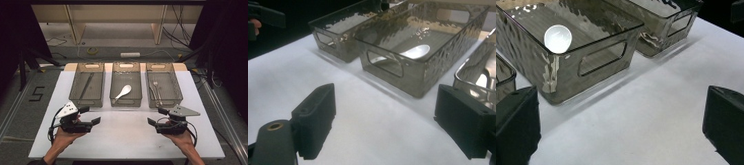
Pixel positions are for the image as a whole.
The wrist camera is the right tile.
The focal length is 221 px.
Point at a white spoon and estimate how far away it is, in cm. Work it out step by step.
Location: (558, 38)
Opposite edges: (544, 39), (571, 39)
Size in pixels = 571 - 544 = 27 px
Actual size ≈ 4.2 cm
Distance from the camera = focal length * actual size / size in pixels = 221 * 4.2 / 27 = 34.4 cm
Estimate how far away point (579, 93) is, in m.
0.29
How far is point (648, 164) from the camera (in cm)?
23.1
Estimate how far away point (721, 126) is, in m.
0.08
